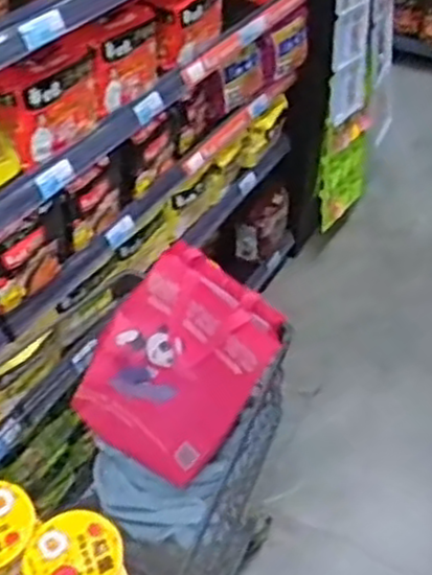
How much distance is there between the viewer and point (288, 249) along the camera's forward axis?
2481 mm

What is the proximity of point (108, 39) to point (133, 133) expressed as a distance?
21.4 centimetres

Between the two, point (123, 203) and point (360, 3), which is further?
point (360, 3)

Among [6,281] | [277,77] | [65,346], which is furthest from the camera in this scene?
[277,77]

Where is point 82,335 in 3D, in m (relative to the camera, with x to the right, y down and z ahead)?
(-0.253, 0.090, 1.448)

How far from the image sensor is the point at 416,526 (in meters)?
1.88

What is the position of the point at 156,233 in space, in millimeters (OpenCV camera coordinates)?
(-133, -121, 1704)

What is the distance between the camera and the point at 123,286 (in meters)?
1.40

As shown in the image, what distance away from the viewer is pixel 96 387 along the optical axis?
1319 millimetres

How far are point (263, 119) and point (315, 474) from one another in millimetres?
970

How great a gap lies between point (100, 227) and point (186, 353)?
39.0 centimetres

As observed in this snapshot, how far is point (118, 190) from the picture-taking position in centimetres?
153.2

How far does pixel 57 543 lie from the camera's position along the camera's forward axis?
1.09 m

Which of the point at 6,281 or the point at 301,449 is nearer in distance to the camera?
the point at 6,281

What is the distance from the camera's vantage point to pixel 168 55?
1.52 metres

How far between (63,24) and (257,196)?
1.20 m

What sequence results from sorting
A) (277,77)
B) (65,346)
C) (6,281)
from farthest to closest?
(277,77) > (65,346) > (6,281)

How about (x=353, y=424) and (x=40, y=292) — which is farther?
(x=353, y=424)

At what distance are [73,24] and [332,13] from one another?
1.04m

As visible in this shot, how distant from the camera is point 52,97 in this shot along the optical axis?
48.63 inches

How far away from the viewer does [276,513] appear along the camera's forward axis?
6.102 ft

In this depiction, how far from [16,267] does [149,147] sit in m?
0.43

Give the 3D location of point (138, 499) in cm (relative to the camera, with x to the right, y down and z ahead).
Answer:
(-13.5, 37.2, 133.1)
